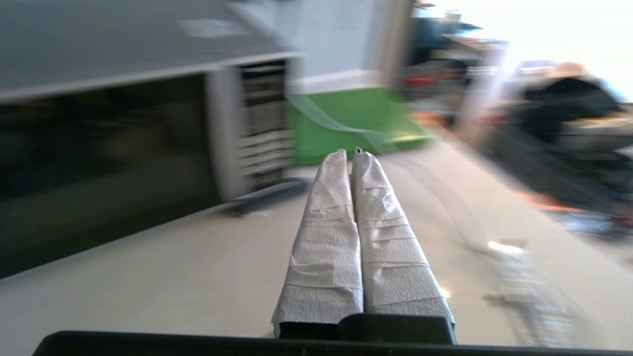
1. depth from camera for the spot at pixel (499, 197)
roughly 65.3 cm
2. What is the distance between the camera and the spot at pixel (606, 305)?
roughly 49.0 cm
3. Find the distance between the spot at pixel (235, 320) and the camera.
roughly 44.4 cm
